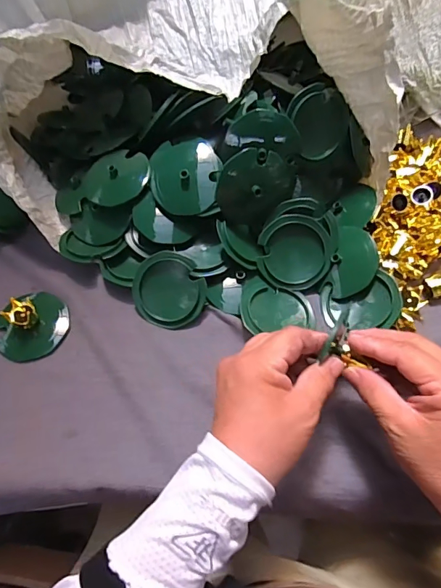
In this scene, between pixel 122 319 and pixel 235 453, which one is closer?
pixel 235 453

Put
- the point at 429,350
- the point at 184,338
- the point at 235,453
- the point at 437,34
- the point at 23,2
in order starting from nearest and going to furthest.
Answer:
the point at 235,453, the point at 429,350, the point at 184,338, the point at 23,2, the point at 437,34

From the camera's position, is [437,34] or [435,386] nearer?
[435,386]

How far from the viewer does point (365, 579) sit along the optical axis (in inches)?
16.20

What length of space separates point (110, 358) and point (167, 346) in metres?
0.06

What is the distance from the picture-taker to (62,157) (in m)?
0.54

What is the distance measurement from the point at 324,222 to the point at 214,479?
0.28 m

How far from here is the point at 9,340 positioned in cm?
43.4

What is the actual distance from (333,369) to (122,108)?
437 millimetres

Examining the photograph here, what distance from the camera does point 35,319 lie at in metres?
0.43

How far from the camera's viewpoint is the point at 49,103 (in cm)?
59.5

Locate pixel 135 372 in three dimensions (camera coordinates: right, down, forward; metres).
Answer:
(-0.083, 0.076, 0.413)

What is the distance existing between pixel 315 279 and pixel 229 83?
0.25 m

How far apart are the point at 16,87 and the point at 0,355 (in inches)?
11.39

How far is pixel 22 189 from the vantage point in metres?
0.47

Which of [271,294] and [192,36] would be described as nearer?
[271,294]

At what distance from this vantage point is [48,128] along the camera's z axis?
58.0 cm

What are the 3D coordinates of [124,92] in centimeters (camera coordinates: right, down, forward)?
(-12.5, -26.3, 55.4)

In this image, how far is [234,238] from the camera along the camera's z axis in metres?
0.45

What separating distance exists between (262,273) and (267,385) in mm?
187

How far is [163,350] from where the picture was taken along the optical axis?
42.6 centimetres

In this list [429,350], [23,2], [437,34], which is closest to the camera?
[429,350]

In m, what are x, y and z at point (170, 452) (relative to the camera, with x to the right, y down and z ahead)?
(-0.044, 0.139, 0.371)
